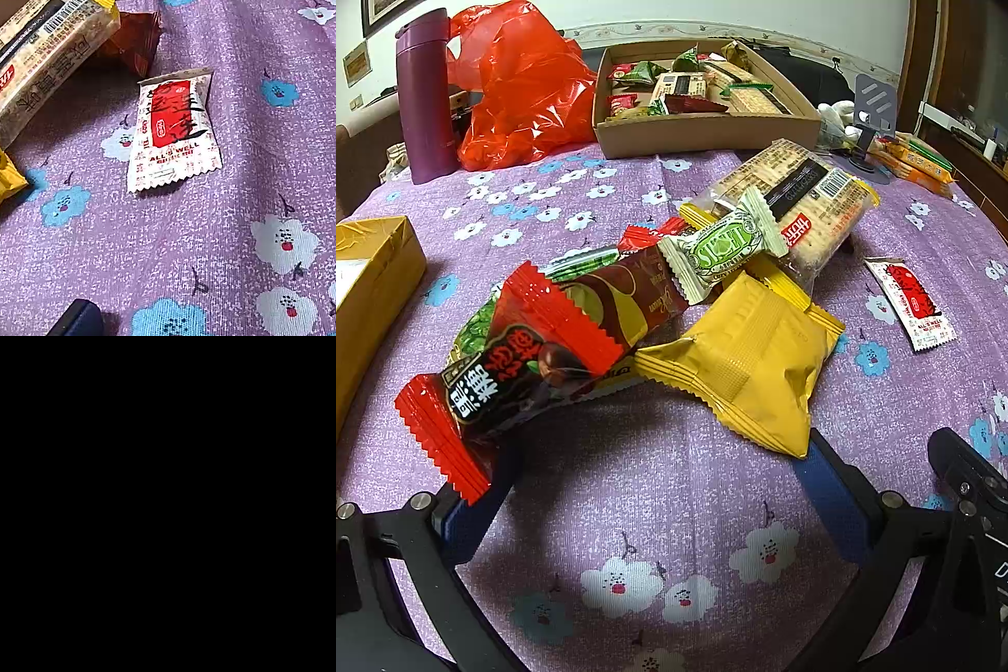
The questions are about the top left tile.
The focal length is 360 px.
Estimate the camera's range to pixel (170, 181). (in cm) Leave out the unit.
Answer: 14.0
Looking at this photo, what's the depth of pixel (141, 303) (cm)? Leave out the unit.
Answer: 10.4
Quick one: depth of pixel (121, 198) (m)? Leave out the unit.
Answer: 0.149
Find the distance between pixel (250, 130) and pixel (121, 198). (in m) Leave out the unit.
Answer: 0.060
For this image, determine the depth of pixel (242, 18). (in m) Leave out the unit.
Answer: 0.217
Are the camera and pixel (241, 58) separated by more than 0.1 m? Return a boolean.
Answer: true
